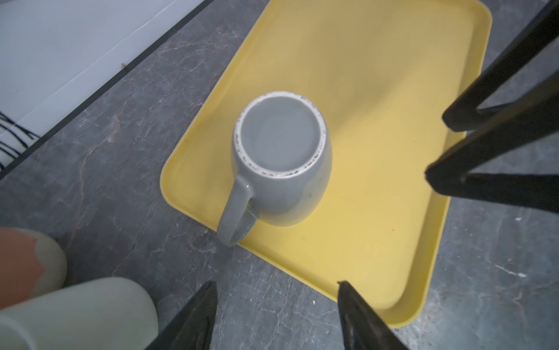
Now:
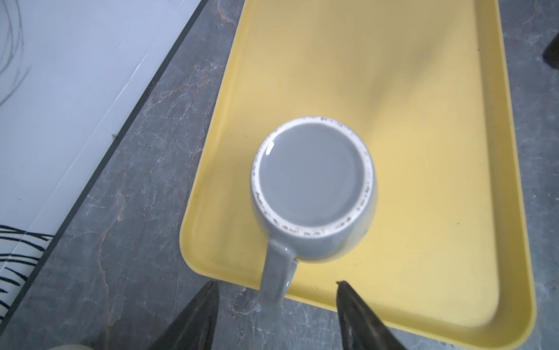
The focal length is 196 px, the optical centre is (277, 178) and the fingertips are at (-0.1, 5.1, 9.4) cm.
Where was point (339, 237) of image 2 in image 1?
[287, 183]
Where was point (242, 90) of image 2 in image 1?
[252, 65]
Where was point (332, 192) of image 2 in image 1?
[291, 151]
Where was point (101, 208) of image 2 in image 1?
[94, 125]
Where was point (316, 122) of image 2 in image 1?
[296, 99]
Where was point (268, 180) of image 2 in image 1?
[248, 129]
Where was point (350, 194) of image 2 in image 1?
[303, 156]
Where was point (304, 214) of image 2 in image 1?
[266, 160]
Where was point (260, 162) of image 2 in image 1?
[246, 113]
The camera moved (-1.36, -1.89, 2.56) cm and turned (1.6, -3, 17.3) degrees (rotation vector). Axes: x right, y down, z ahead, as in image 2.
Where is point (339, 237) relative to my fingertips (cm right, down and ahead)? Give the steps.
In image 1: (287, 183)
Lens distortion: small
Corrected for the turn = (287, 183) rotated by (-1.6, 3, -17.3) degrees = (299, 184)
Shift in y = 184 − 237 = -53 px
Pixels from centre = 184 − 178 = 6 px
Depth = (focal length × move down − pixels from centre × move ahead) / shift = (196 × (-1.89) − 6 × 2.56) / (-53) = (-370.44 − 15.36) / (-53) = -385.8 / (-53) = 7.3 cm
Right of the camera ≈ 2.3 cm
Down from the camera ≈ 2.0 cm
Offset = (right, down, depth) − fingertips = (2.3, 2.0, 7.3) − (-0.1, 5.1, 9.4) = (2.4, -3.1, -2.1) cm
Between the fingers? no
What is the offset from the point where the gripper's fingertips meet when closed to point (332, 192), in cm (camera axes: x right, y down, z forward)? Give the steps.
In image 1: (291, 151)
Lens distortion: small
Corrected for the turn = (291, 151) rotated by (-1.6, 3, -17.3) degrees = (293, 152)
Shift in y = 152 − 192 = -40 px
Pixels from centre = 152 − 178 = -26 px
Depth = (focal length × move down − pixels from centre × move ahead) / shift = (196 × (-1.89) − (-26) × 2.56) / (-40) = (-370.44 − (-66.56)) / (-40) = -303.88 / (-40) = 7.6 cm
Right of the camera = (x − centre x) × depth / focal length = (332 − 277) × 7.6 / 196 = 2.1 cm
Down from the camera = (y − centre y) × depth / focal length = (192 − 178) × 7.6 / 196 = 0.5 cm
Offset = (right, down, depth) − fingertips = (2.1, 0.5, 7.6) − (-0.1, 5.1, 9.4) = (2.2, -4.6, -1.8) cm
Between the fingers? no
